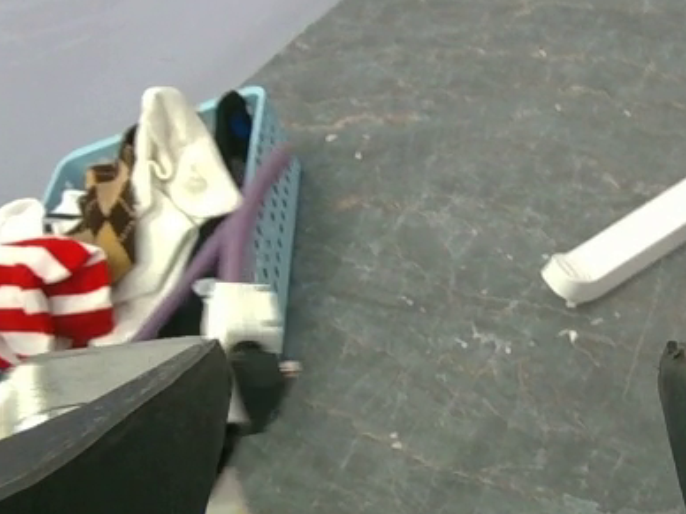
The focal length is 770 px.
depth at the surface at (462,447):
45.0 centimeters
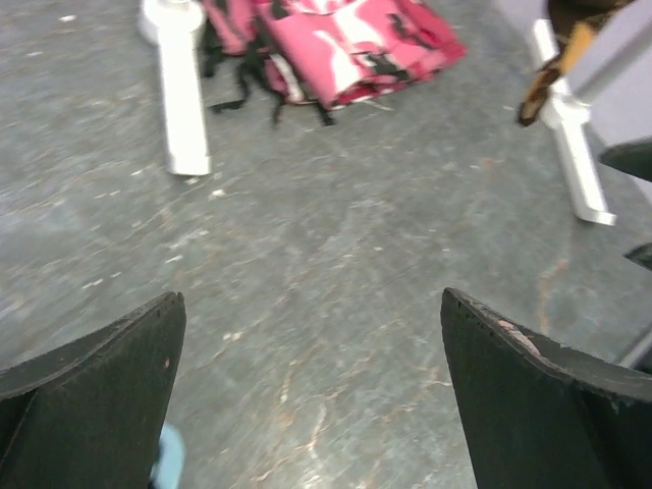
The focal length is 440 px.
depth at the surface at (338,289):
39.5 centimeters
